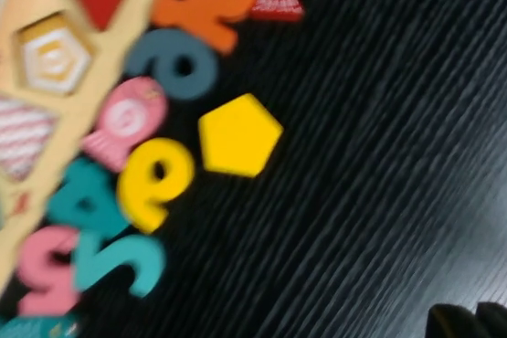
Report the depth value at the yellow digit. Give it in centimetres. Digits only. 25.0
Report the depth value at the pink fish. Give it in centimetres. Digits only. 24.6
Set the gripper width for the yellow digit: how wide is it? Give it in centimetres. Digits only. 2.7
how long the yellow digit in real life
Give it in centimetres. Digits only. 4.0
